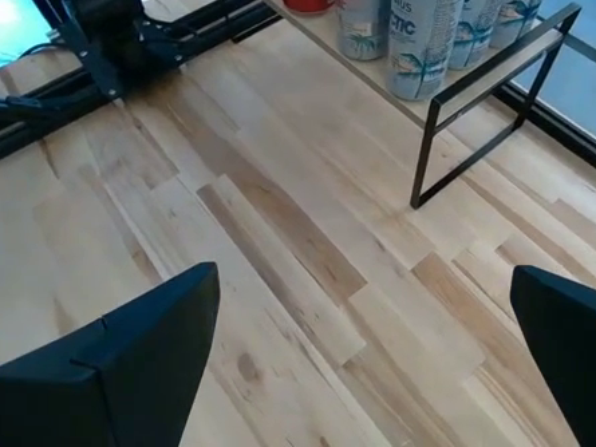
Question: To reach the red can seen at (314, 4), how far do I go left or right, up or down, forward or back? Measure in millimetres. Use a full sentence.
Answer: From the current fingertip position, the red can seen at (314, 4) is reached by moving 35 mm left, 96 mm up and 424 mm forward.

